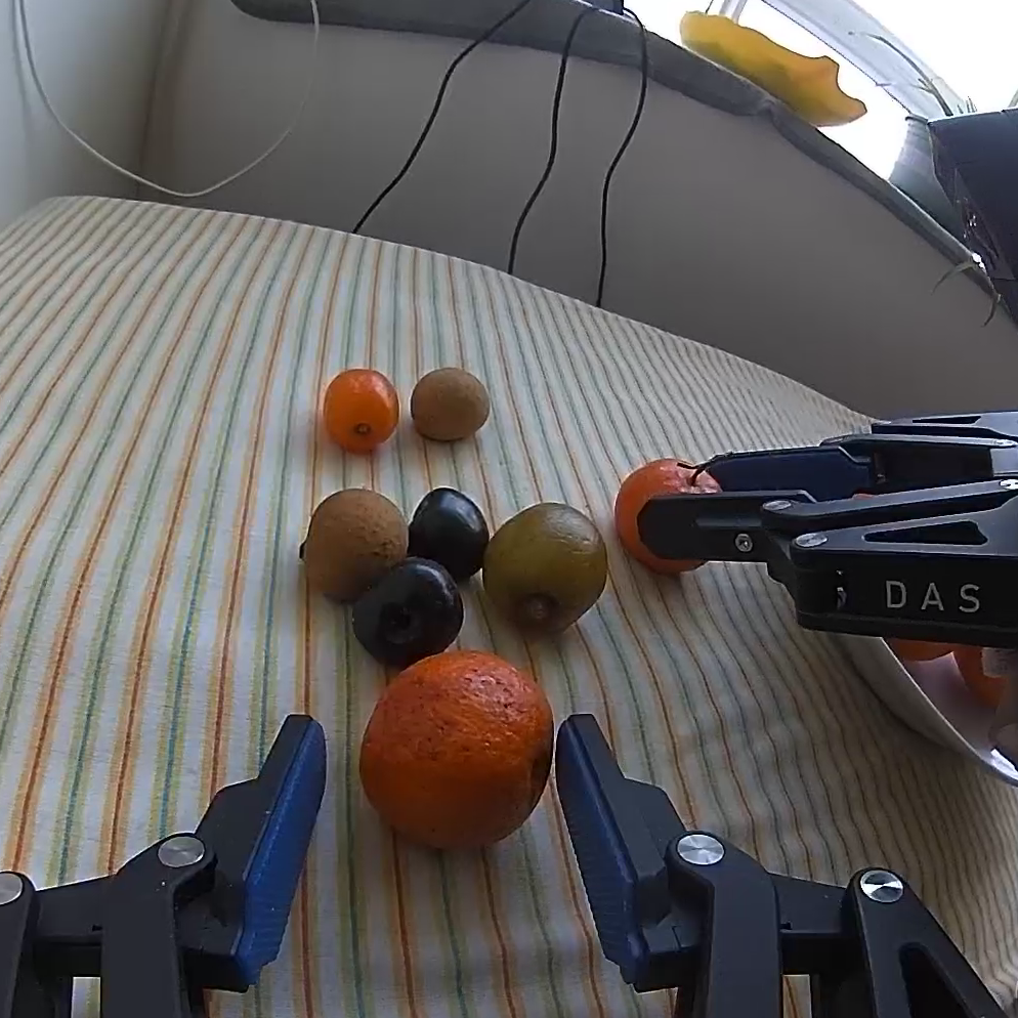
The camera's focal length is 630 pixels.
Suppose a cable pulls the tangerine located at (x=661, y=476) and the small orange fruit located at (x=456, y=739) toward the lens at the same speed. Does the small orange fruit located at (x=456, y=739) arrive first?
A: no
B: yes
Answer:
B
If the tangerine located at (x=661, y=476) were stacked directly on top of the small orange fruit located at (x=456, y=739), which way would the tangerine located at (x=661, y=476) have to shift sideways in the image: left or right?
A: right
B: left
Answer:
B
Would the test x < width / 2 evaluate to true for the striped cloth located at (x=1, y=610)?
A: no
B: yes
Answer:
B
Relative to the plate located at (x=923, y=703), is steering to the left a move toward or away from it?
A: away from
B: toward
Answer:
A
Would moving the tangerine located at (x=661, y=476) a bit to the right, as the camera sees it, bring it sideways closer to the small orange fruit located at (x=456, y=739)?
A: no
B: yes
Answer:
A
